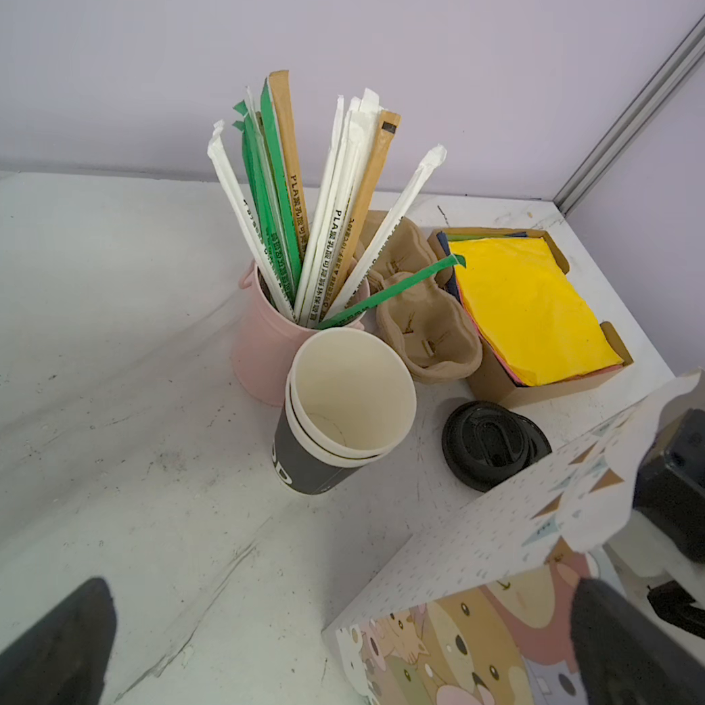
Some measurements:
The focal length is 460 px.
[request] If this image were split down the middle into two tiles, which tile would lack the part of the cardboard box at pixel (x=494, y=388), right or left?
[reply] Left
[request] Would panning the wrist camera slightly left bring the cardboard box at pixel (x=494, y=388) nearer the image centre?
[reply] No
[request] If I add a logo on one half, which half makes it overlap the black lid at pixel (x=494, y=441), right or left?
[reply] Right
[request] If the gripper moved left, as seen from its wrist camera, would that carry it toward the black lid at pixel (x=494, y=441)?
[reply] No
